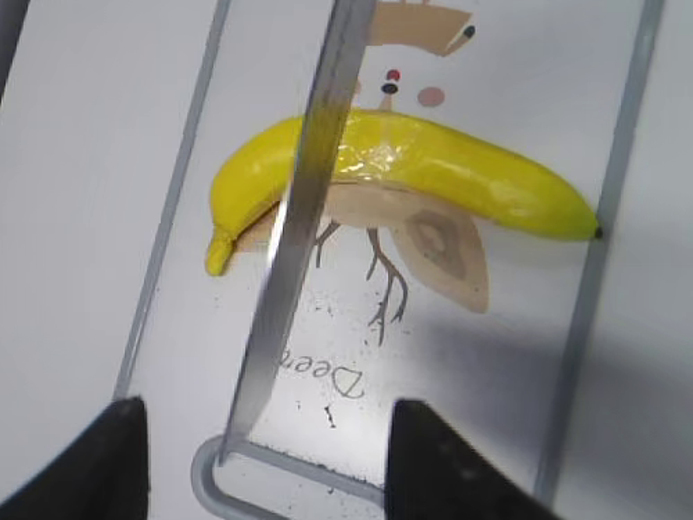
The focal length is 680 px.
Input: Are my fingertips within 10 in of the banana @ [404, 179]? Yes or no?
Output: yes
